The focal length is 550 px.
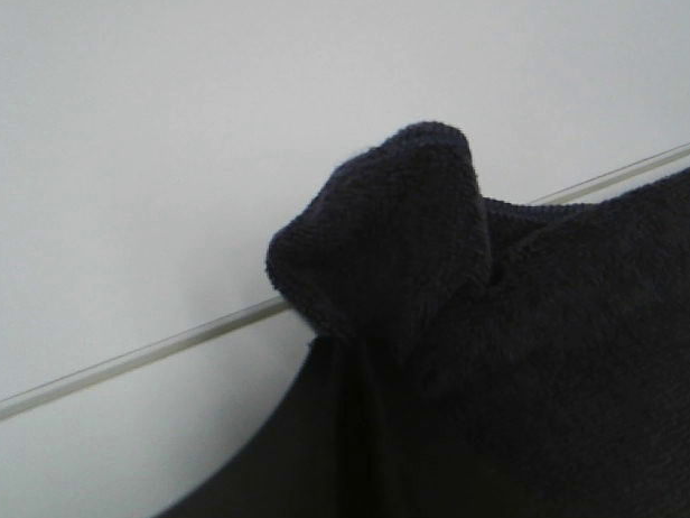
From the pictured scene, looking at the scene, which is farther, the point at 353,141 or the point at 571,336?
the point at 353,141

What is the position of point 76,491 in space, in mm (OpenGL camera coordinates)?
(-60, -52, -127)

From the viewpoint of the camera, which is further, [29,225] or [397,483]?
[29,225]

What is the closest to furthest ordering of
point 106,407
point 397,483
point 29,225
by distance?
1. point 397,483
2. point 106,407
3. point 29,225

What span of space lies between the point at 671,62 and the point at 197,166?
0.17m

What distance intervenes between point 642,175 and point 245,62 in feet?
0.48

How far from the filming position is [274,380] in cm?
14.1

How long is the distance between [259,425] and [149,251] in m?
0.06

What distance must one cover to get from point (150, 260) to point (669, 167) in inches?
6.67

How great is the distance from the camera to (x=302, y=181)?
0.580ft

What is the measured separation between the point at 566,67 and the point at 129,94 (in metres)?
0.16

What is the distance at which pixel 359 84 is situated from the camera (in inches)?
7.88

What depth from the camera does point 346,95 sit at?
0.20 meters

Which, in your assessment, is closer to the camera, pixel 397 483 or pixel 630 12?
pixel 397 483

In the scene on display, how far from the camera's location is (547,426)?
13.0 centimetres

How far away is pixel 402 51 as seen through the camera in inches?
8.24

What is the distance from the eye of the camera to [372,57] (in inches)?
8.17

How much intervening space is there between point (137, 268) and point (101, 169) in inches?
1.68

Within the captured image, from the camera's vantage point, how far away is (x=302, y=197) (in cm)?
17.3

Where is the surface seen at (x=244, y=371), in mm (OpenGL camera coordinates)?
(-25, -28, -142)

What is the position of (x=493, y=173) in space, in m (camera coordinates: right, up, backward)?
(0.048, 0.028, -0.176)

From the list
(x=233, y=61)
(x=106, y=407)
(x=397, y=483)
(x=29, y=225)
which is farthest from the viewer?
(x=233, y=61)

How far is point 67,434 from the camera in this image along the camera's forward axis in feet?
0.44
